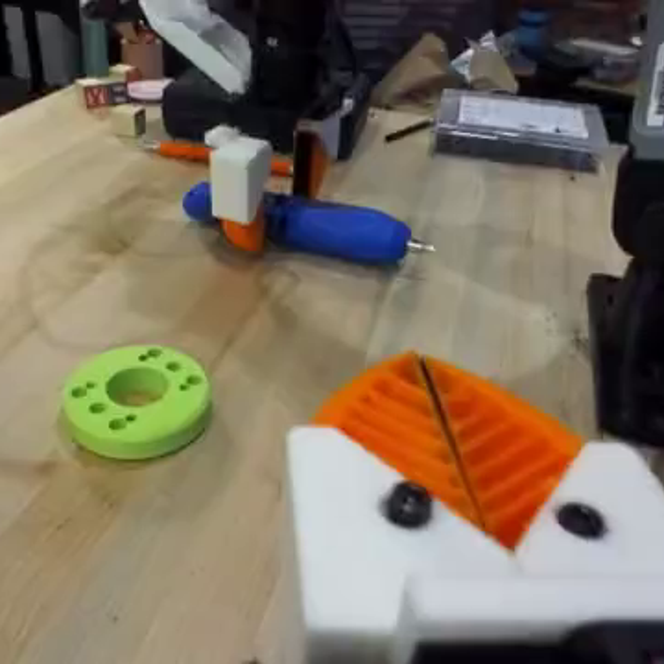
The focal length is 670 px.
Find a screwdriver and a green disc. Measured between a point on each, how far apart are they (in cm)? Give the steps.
Screwdriver: pixel (356, 233), depth ~ 55.1 cm
Green disc: pixel (139, 388), depth ~ 42.0 cm
Offset across the image ~ 19.5 cm
Depth offset = 55.1 - 42.0 = 13.1 cm
Total distance = sqrt(offset across the image**2 + depth offset**2) = sqrt(19.5**2 + 13.1**2) = 23.5 cm
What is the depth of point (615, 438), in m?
0.412
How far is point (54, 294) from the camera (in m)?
0.520
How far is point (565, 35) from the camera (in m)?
1.356
